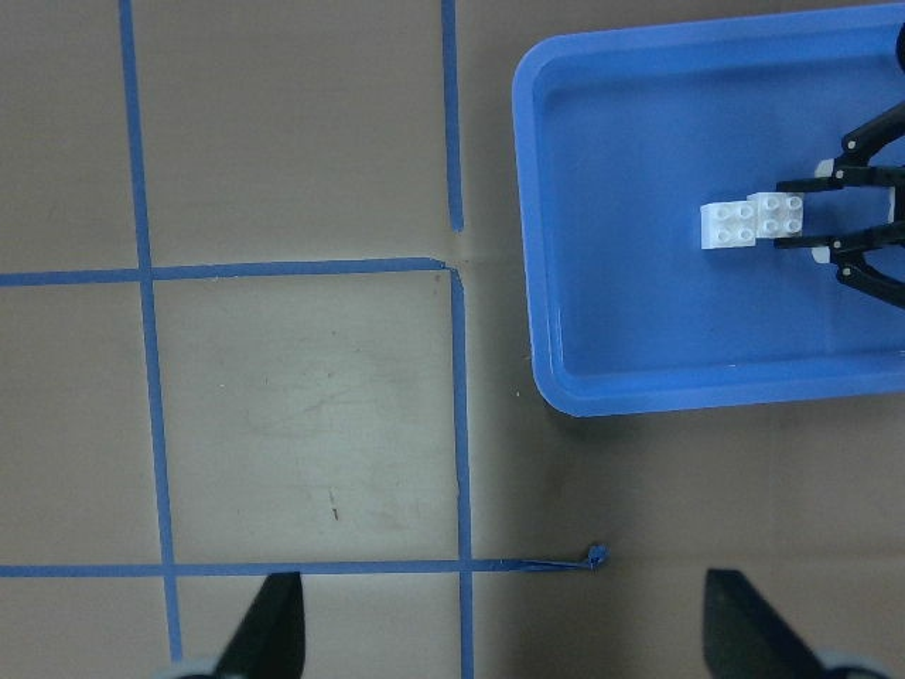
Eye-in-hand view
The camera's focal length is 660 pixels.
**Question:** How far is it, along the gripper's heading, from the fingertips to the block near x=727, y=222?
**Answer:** The block near x=727, y=222 is 320 millimeters ahead.

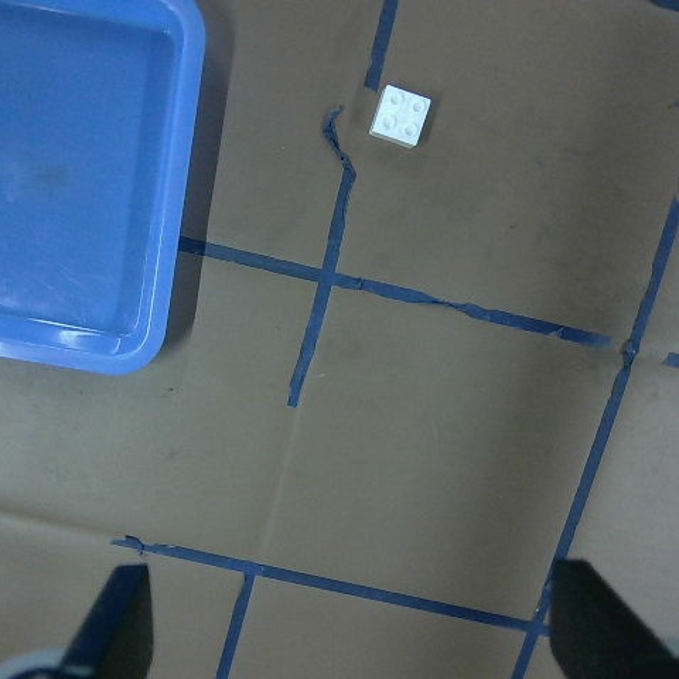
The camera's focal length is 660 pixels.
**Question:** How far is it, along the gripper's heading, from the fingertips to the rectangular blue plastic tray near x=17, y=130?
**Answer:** The rectangular blue plastic tray near x=17, y=130 is 320 millimeters ahead.

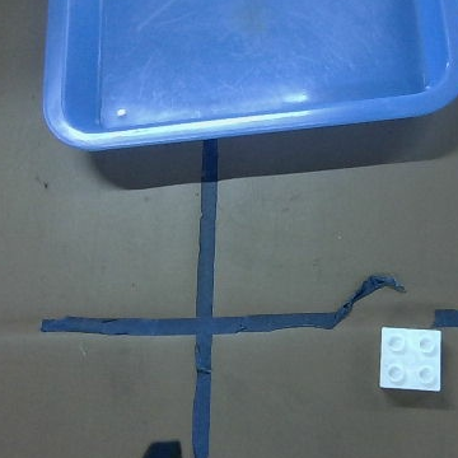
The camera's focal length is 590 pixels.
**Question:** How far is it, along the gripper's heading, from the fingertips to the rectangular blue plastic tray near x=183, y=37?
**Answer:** The rectangular blue plastic tray near x=183, y=37 is 264 millimeters ahead.

